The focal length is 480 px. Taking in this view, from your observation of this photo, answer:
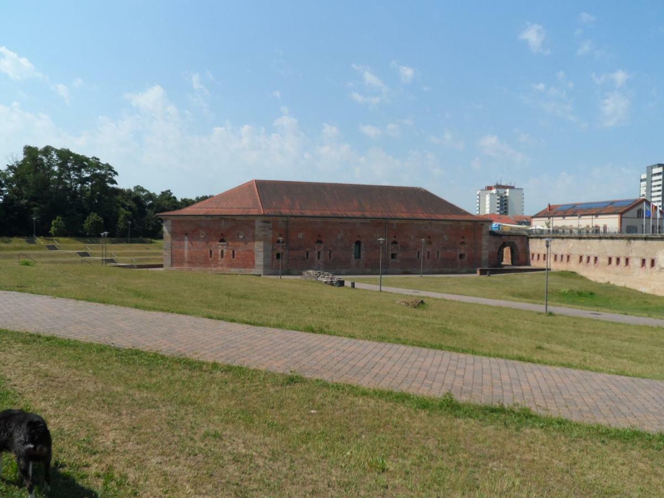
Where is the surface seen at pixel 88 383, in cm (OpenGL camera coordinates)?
(-369, -204, -731)

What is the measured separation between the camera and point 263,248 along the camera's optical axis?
40.6 metres

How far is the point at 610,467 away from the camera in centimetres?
577

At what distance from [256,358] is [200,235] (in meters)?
33.0

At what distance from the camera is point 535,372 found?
33.7 feet

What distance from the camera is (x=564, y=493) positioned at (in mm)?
5043

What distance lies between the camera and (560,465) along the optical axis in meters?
5.77

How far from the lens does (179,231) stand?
4106 centimetres

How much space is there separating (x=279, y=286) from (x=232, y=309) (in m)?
8.19

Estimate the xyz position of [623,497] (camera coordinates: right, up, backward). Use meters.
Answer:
(3.04, -2.59, -5.02)

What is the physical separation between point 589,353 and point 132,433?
12.5 m

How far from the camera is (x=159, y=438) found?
5.62 metres

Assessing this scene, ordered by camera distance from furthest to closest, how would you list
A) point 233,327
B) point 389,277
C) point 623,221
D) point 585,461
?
1. point 623,221
2. point 389,277
3. point 233,327
4. point 585,461

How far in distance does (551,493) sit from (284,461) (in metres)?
2.85

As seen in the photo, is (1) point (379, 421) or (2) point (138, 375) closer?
(1) point (379, 421)

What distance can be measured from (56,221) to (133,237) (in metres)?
13.3

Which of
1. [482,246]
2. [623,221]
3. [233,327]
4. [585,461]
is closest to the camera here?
[585,461]

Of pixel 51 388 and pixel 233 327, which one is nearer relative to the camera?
pixel 51 388

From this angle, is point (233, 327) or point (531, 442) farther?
point (233, 327)

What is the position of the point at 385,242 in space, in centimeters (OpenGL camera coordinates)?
(498, 64, -4450)

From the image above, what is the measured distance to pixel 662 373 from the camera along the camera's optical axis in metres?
11.5

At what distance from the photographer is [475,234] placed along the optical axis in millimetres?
47688

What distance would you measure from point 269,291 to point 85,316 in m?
9.65
